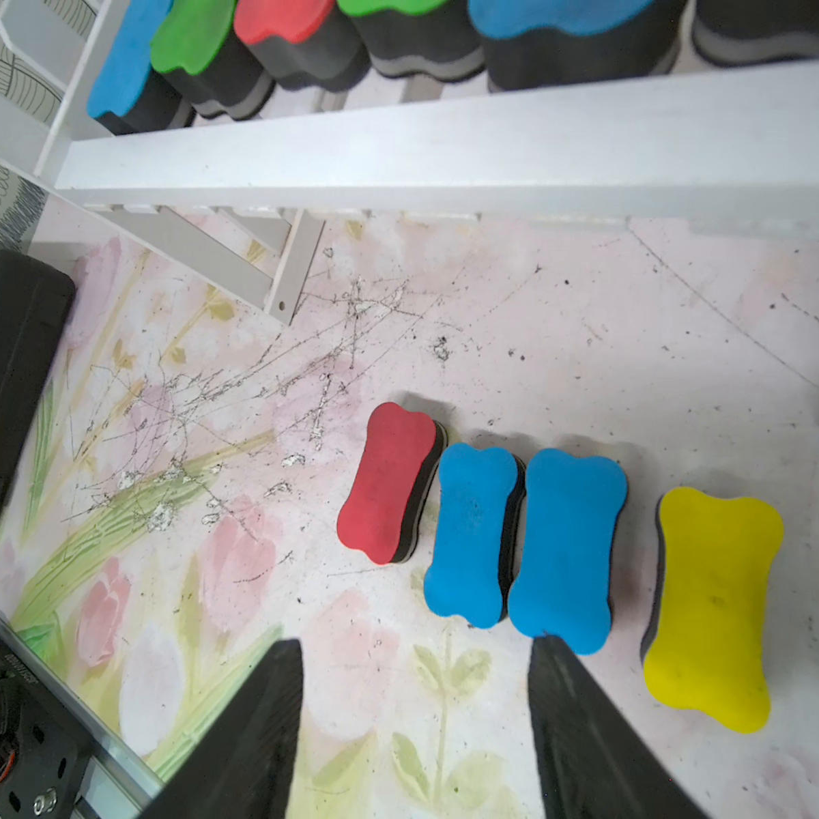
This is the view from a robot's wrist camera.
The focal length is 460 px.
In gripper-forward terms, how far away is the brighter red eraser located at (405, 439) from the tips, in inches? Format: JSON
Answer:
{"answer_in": 5.3}
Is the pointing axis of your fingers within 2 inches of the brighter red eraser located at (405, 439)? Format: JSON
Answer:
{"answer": true}
